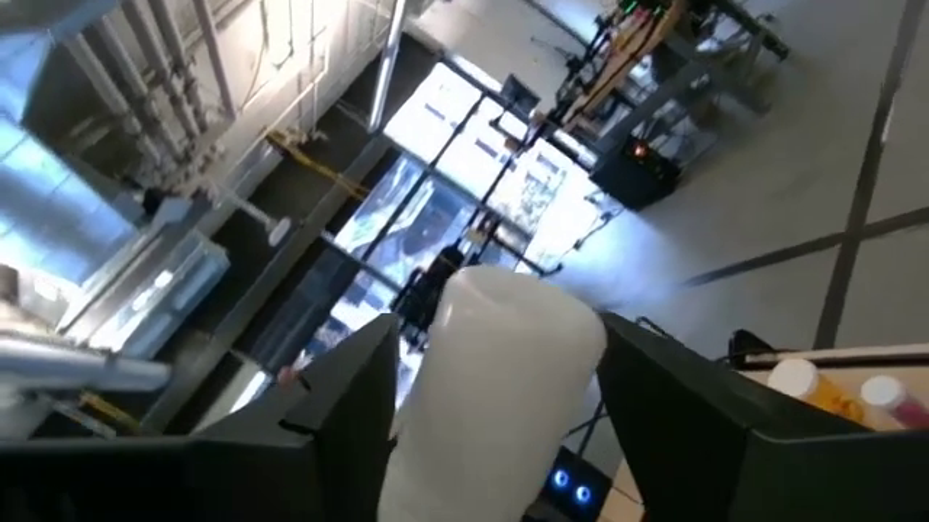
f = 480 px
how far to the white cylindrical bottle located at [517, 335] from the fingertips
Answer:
0.022 metres from the fingertips.
